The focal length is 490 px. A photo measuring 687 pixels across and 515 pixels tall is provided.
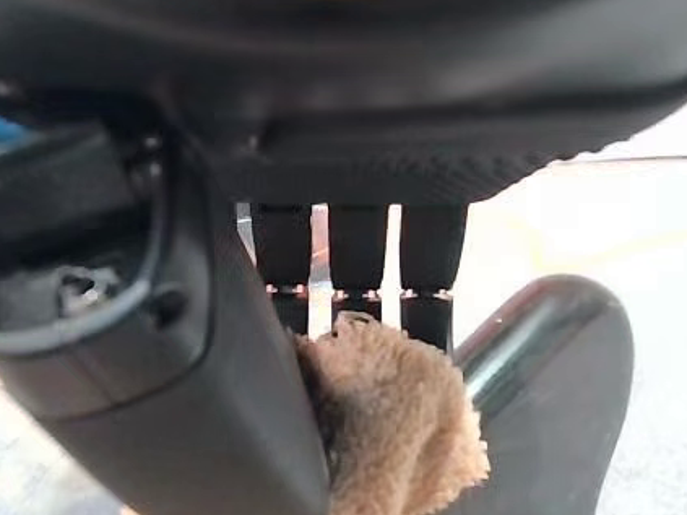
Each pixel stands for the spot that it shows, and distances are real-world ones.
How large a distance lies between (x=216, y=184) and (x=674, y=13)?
5.4 cm

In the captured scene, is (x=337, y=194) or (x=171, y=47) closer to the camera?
(x=171, y=47)

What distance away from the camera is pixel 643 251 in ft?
0.772

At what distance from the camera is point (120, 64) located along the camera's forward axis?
0.177 ft

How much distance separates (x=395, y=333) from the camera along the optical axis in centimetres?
9.0

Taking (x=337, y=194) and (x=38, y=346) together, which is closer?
(x=38, y=346)

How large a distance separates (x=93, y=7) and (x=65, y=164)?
0.054ft

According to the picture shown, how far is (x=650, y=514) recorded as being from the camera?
14.6 cm

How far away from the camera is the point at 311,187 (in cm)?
7.6

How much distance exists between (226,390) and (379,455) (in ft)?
0.117

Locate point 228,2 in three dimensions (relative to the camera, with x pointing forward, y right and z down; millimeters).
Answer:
(50, -11, -24)

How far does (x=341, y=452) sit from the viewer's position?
82mm

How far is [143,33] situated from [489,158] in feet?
0.138

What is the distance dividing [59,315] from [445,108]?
4.9 centimetres

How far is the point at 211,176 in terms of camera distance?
0.066 metres

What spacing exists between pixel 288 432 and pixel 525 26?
0.058 m

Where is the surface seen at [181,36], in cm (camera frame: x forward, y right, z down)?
(5.2, -1.7, -2.2)

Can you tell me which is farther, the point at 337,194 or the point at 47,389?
the point at 337,194

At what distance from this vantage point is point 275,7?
0.051 m

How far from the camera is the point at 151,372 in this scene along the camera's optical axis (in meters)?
0.053

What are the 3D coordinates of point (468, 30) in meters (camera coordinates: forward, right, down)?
(0.053, 0.012, -0.022)
